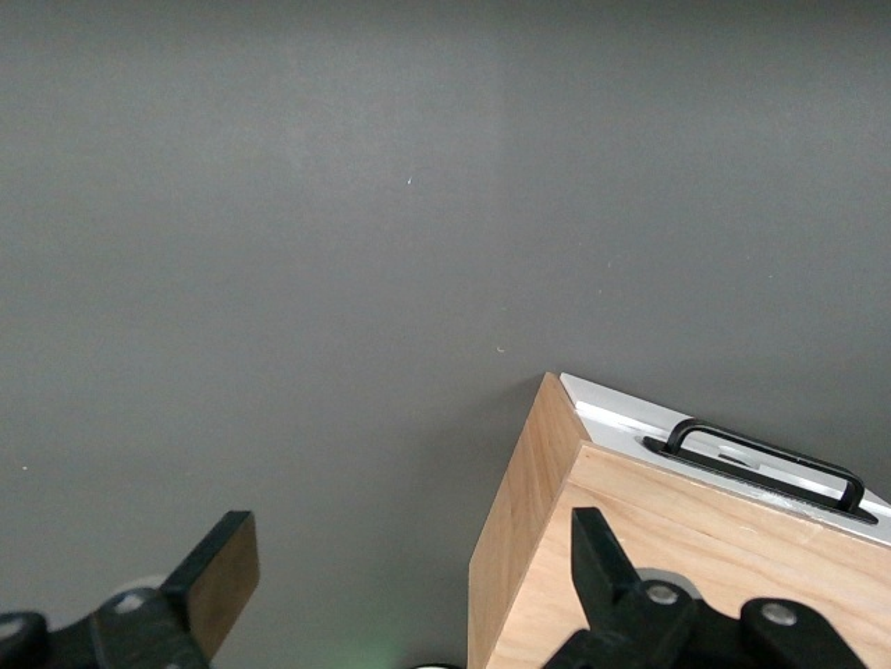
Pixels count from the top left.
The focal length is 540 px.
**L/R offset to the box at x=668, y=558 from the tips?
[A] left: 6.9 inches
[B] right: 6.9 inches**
B

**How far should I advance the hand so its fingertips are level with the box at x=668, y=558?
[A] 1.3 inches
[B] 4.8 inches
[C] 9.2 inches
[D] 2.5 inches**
C

